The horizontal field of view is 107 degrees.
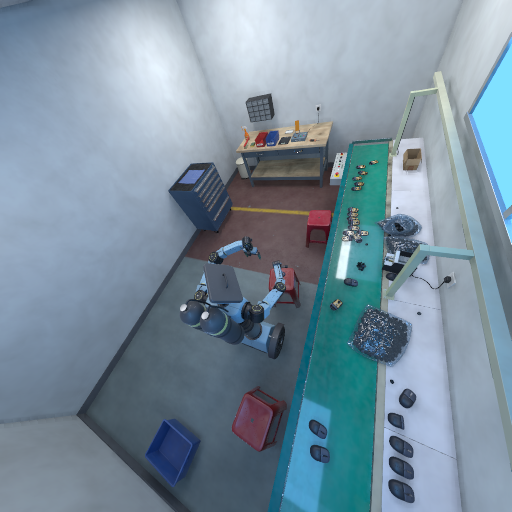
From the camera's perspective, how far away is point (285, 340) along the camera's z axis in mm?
2135

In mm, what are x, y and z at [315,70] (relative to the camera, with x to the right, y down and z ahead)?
(816, -2544, 2580)

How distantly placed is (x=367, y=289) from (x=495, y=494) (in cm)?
100.6

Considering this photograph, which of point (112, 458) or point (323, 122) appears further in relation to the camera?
point (323, 122)

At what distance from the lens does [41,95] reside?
5.221ft

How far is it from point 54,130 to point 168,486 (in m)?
3.39

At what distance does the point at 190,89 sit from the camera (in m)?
2.90

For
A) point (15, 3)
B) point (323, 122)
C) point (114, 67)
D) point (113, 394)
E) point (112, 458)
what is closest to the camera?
point (15, 3)

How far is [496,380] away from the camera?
0.65 metres

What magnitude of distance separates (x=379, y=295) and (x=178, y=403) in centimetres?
231.8

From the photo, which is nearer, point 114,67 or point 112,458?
point 112,458

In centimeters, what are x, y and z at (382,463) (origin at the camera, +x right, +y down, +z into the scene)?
(66.4, 108.9, 98.7)

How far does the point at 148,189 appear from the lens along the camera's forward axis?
2.55 metres

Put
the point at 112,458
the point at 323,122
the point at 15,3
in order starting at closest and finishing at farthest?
the point at 15,3 < the point at 112,458 < the point at 323,122

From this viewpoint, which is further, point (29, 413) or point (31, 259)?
point (29, 413)

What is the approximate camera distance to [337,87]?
2644 millimetres

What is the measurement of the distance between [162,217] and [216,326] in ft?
7.69

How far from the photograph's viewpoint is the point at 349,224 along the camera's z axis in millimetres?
1861

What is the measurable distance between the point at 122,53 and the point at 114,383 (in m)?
3.86

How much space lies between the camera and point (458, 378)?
1019 millimetres

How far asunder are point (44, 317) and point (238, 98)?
12.983 ft

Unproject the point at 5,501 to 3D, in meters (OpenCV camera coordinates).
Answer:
(-1.551, 1.520, 1.164)

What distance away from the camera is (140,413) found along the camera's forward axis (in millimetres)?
2115
